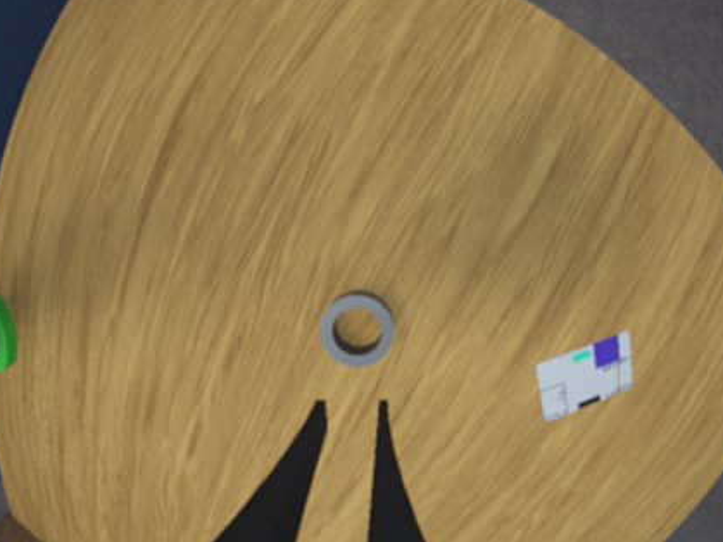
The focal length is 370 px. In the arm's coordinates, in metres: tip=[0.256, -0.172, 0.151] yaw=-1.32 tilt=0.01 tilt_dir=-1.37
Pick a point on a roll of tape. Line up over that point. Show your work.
Roll of tape: at (356, 351)
Going straight down, the gripper lands at: (370, 318)
Offset right in the picture ~ -0.009 m
Offset up in the picture ~ -0.020 m
Picture right, in the arm's axes = (cos(yaw), sin(yaw)) = (cos(-1.32), sin(-1.32)) = (0.248, -0.969)
Picture up, in the arm's axes = (-sin(yaw), cos(yaw)) = (0.969, 0.248)
Move = offset right * picture right + offset up * picture up = -0.009 * (0.248, -0.969) + (-0.020) * (0.969, 0.248) = (-0.022, 0.004) m
Goal = tip + move = (0.256, -0.172) + (-0.022, 0.004) = (0.234, -0.168) m
Distance to move = sqrt((-0.022)**2 + 0.004**2) = 0.022 m
Lined up before moving (within 0.02 m)? 0.022 >= 0.02, so no
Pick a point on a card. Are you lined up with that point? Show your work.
Card: at (585, 375)
Going straight down, the gripper lands at: (370, 318)
Offset right in the picture ~ 0.168 m
Offset up in the picture ~ -0.049 m
Picture right, in the arm's axes = (cos(yaw), sin(yaw)) = (cos(-1.32), sin(-1.32)) = (0.248, -0.969)
Picture up, in the arm's axes = (-sin(yaw), cos(yaw)) = (0.969, 0.248)
Move = offset right * picture right + offset up * picture up = 0.168 * (0.248, -0.969) + (-0.049) * (0.969, 0.248) = (-0.006, -0.175) m
Goal = tip + move = (0.256, -0.172) + (-0.006, -0.175) = (0.250, -0.347) m
Distance to move = sqrt((-0.006)**2 + (-0.175)**2) = 0.175 m
Lined up (within 0.02 m)? 0.175 >= 0.02, so no
